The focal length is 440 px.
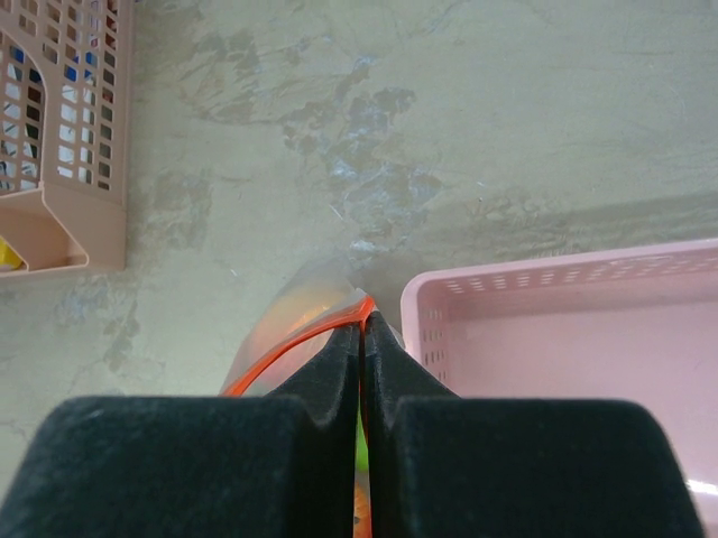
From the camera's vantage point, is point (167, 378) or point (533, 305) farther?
point (167, 378)

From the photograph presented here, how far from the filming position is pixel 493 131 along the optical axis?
0.35 metres

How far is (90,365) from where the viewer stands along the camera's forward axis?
1.492 ft

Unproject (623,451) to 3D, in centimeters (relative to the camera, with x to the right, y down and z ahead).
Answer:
(1.9, 1.3, 3.2)

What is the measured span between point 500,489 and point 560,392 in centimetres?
31.7

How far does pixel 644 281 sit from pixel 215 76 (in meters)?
0.43

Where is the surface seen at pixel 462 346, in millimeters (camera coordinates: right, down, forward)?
(74, 55, 337)

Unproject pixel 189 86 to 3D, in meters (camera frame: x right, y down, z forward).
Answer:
(-0.186, -0.197, 0.458)

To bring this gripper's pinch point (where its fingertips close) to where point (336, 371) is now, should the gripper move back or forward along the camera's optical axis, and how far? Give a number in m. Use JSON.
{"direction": "back", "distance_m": 0.056}

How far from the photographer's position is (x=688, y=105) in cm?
30.9

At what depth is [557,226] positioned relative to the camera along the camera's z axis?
327mm

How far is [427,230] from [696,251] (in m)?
0.18

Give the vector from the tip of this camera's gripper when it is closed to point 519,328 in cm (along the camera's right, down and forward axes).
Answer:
(11.4, 2.4, 17.5)

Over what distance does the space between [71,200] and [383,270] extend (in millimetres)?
297

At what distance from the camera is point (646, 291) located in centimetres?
30.1

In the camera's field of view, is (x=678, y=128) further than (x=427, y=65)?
No

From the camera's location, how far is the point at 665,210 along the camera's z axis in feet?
1.00

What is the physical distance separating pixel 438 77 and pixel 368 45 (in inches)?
2.99

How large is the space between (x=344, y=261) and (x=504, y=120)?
0.17 metres

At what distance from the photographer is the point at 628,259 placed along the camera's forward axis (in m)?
0.24

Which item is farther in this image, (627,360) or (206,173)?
(206,173)

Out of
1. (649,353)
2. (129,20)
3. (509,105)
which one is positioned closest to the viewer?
(649,353)

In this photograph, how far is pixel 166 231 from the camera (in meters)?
0.44

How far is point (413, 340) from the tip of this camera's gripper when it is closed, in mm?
123

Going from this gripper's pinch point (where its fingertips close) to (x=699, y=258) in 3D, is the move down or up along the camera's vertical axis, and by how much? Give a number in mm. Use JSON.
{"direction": "up", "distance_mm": 25}

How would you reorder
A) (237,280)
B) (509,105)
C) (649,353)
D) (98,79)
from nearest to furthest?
(649,353), (509,105), (237,280), (98,79)

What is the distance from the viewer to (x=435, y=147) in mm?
365
